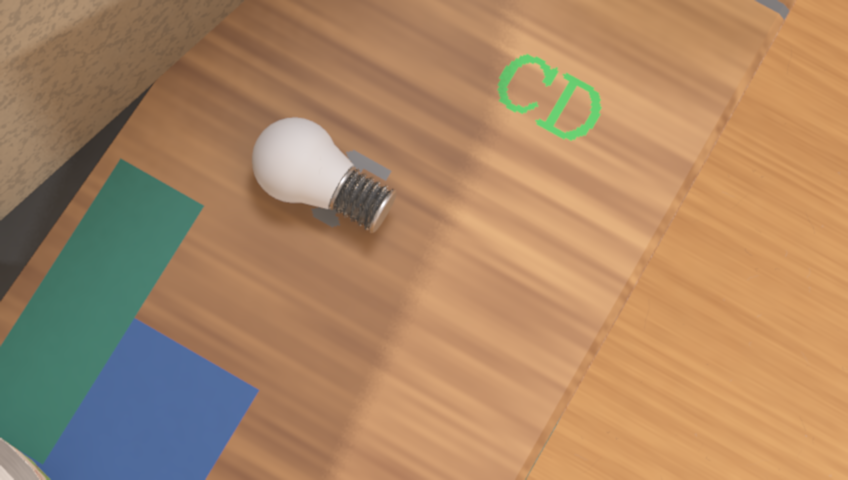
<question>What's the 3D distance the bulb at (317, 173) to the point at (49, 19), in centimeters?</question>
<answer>8.0 cm</answer>
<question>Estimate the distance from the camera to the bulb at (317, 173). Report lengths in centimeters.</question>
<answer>45.5 cm</answer>
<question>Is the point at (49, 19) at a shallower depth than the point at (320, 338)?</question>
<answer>yes</answer>
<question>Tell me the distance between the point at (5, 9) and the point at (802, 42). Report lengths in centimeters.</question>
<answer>103.9 cm</answer>
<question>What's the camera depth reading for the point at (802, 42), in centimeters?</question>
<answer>135.9 cm</answer>
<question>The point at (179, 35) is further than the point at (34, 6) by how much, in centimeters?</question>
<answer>7.4 cm</answer>
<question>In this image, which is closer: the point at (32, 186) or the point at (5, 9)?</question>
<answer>the point at (5, 9)</answer>
